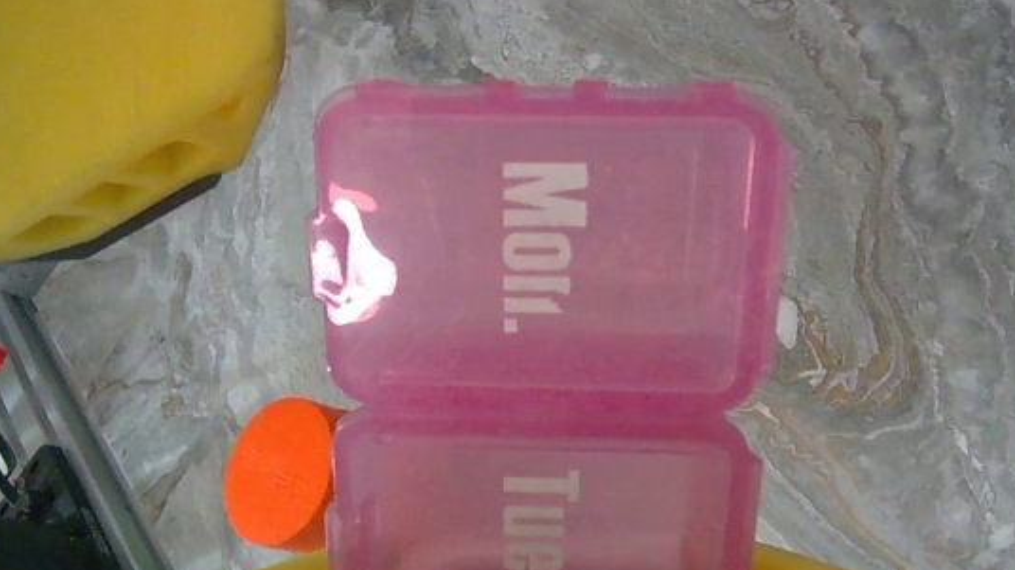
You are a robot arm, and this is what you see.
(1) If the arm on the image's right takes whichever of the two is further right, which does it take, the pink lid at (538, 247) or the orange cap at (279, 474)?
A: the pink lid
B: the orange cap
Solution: A
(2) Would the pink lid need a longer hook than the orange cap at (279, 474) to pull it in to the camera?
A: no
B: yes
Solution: A
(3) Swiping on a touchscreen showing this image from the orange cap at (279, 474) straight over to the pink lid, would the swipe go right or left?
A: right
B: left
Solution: A
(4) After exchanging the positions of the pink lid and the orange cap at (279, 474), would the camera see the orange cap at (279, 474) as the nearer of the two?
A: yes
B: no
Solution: A
